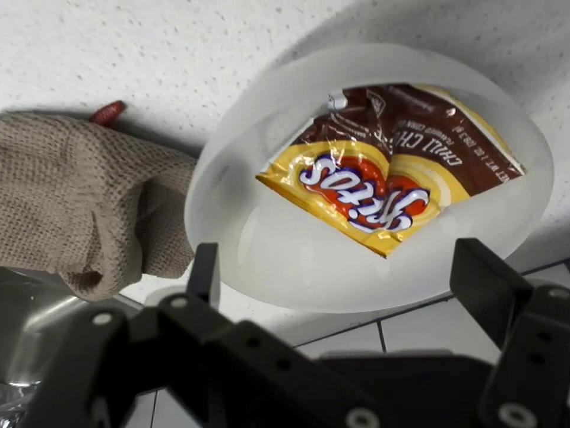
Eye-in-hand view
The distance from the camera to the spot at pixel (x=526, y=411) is 7 centimeters.
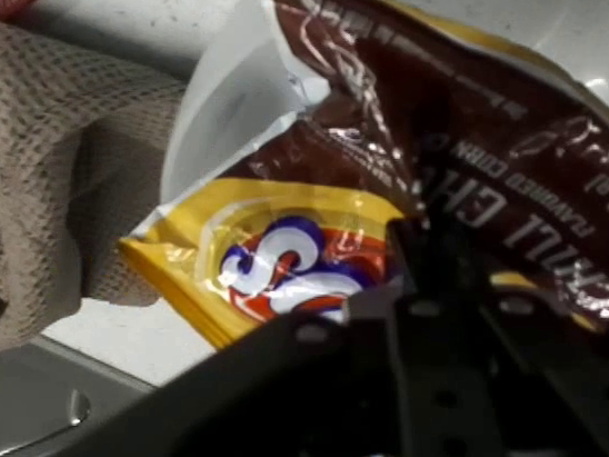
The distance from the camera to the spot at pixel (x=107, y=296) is 37 centimeters.
